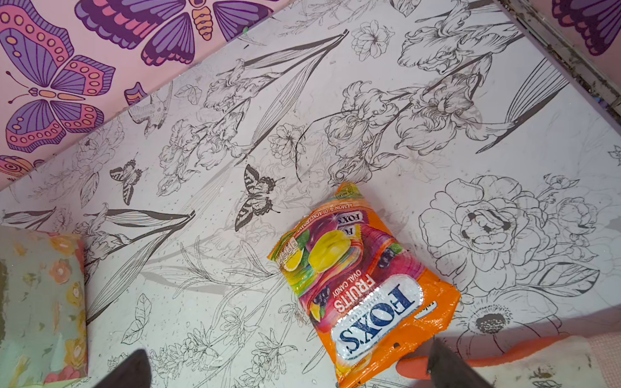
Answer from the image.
(1) how far pixel <101, 3> from the orange-and-grey glove seen at <503, 376>
Measure in m.
Solution: 0.666 metres
(2) How far from the camera would you say pixel <444, 266> is in m?
Solution: 0.287 metres
(3) Q: distance between pixel <144, 57> and pixel <444, 266> in m?
Solution: 0.586 metres
(4) depth of pixel <144, 57>
Measure in m.
Solution: 0.517 metres
